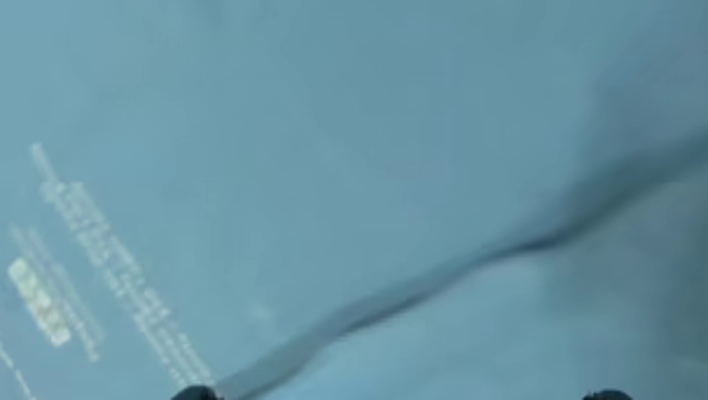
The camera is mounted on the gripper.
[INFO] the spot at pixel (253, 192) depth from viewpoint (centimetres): 23.0
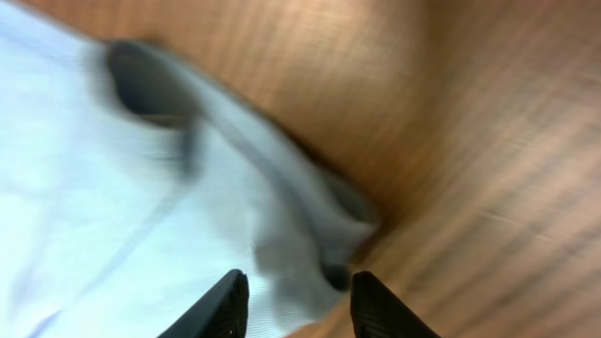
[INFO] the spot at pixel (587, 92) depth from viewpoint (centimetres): 6.7
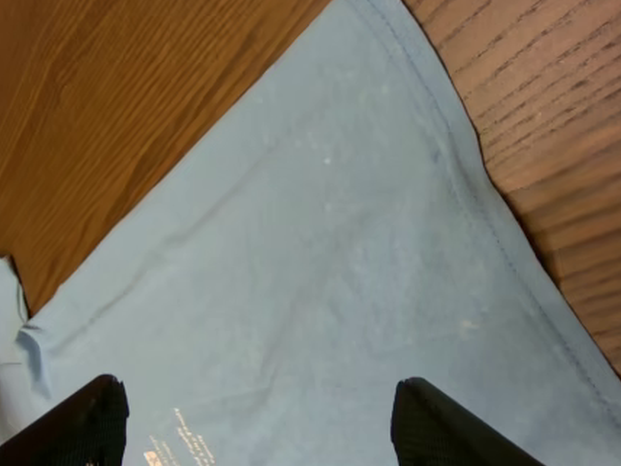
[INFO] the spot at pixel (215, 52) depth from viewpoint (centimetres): 23.9
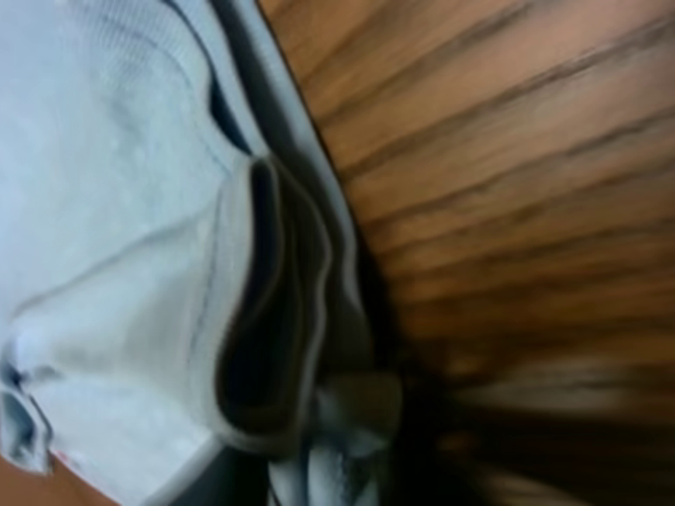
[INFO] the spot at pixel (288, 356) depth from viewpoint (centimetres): 7.8
